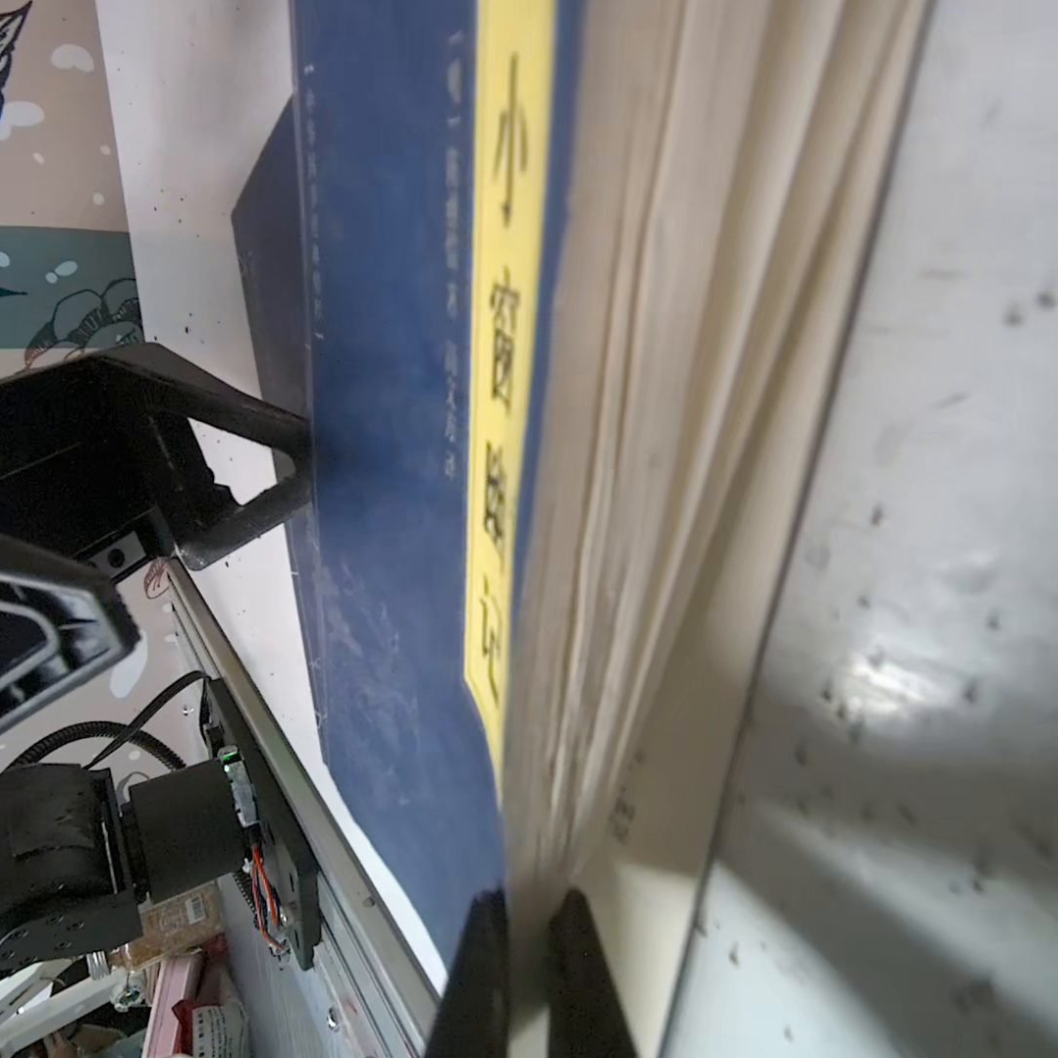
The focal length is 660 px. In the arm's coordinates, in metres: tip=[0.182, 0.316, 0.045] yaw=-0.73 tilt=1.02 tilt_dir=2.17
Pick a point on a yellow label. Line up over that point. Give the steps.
Yellow label: at (515, 128)
Going straight down, the gripper lands at: (672, 842)
Gap right in the image ≈ -0.012 m
Gap up in the image ≈ 0.099 m
Image right, in the arm's axes = (cos(yaw), sin(yaw)) = (cos(-0.73), sin(-0.73)) = (0.745, -0.667)
Image up, in the arm's axes = (-sin(yaw), cos(yaw)) = (0.667, 0.745)
Move = gap right × image right + gap up × image up = -0.012 × (0.745, -0.667) + 0.099 × (0.667, 0.745) = (0.057, 0.082) m
Target = tip + move = (0.182, 0.316) + (0.057, 0.082) = (0.239, 0.398) m
Length of the move = √(0.057² + 0.082²) = 0.100 m
Lined up already (within 0.02 m)? 0.100 ≥ 0.02, so no
